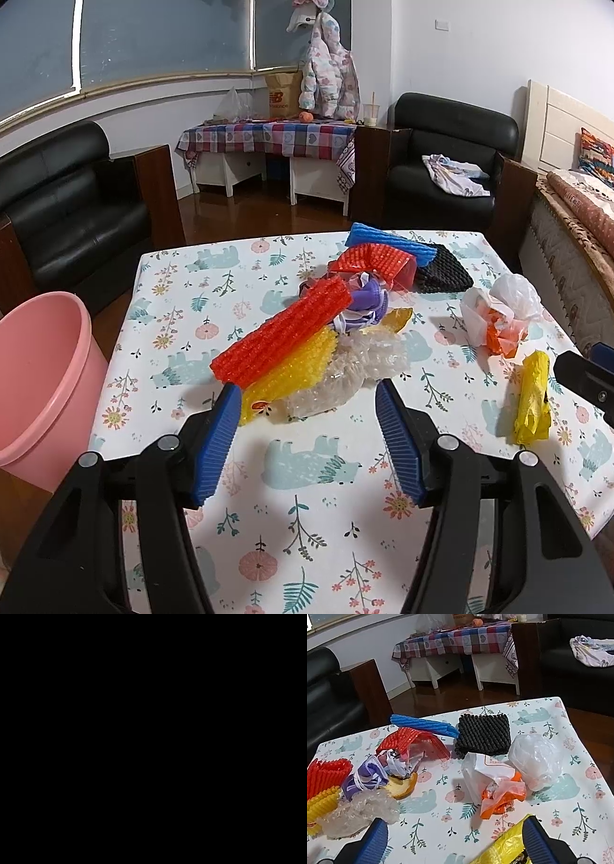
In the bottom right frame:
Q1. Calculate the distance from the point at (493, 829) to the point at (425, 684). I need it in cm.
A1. 222.1 centimeters or so.

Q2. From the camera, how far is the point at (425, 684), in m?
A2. Somewhere near 2.285 meters.

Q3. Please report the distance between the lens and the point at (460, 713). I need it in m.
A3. Roughly 0.403 meters from the viewpoint.

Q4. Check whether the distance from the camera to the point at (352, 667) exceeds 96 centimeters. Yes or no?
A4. Yes

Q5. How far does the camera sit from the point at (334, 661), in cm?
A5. The camera is 147.6 centimeters from the point at (334, 661).

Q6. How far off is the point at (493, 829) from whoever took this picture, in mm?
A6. The depth is 204 millimeters.

